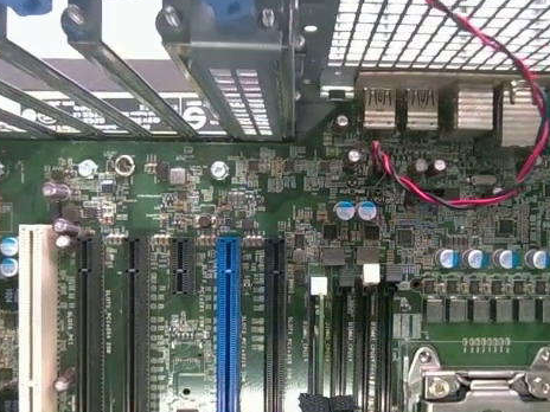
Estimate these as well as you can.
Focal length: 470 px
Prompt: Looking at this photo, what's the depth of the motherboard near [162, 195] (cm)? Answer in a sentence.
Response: The depth of the motherboard near [162, 195] is 21.2 cm.

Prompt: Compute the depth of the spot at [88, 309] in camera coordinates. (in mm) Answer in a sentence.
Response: Looking through the camera, the spot at [88, 309] is about 204 mm away.

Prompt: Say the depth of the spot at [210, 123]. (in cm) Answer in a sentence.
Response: In this image, the depth of the spot at [210, 123] is roughly 18.3 cm.

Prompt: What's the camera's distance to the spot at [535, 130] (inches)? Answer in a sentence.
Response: The distance from the camera to the spot at [535, 130] is 7.0 in.

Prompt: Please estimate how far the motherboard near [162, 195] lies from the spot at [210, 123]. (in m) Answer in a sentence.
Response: The vector from the motherboard near [162, 195] to the spot at [210, 123] has a length of 0.047 m.

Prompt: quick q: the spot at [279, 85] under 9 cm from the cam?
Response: no

